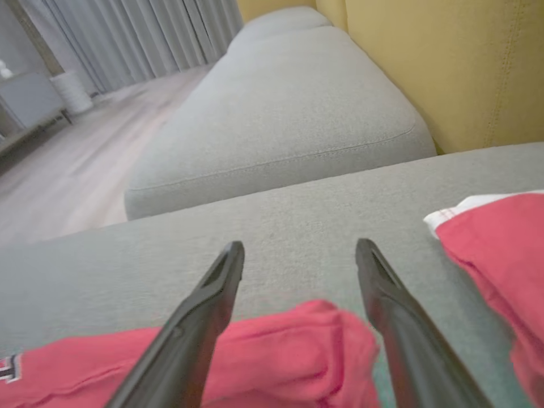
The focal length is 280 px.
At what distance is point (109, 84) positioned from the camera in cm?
354.4

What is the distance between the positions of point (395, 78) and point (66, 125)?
301.4 cm

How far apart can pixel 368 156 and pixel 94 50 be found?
3.97m

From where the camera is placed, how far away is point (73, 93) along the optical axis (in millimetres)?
2837

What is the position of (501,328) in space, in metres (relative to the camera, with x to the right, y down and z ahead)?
(0.122, 0.066, 0.130)

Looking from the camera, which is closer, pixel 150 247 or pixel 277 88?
pixel 150 247

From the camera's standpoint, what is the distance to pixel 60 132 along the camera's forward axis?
2.56 meters

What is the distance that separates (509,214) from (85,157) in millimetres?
2137

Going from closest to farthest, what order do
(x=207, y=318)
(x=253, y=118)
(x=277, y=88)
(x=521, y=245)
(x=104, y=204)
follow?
1. (x=207, y=318)
2. (x=521, y=245)
3. (x=253, y=118)
4. (x=277, y=88)
5. (x=104, y=204)

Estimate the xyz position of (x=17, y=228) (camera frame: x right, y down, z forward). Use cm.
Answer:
(-115.1, 11.0, 131.6)

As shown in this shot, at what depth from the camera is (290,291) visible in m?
0.18

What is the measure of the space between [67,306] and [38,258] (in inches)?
5.23

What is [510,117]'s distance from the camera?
35.3cm

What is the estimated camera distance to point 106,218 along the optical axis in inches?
45.18

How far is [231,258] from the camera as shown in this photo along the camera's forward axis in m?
0.10

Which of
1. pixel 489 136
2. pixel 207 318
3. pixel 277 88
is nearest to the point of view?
pixel 207 318

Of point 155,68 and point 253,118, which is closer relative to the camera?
point 253,118

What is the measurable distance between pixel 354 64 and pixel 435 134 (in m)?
0.29

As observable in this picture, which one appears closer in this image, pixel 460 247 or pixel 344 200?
pixel 460 247

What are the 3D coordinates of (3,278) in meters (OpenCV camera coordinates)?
(-0.287, 0.080, 0.305)

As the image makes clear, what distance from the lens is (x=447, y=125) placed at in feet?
1.46

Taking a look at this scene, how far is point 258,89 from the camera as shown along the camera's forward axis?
2.065ft

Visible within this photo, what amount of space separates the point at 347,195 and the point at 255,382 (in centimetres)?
18.5
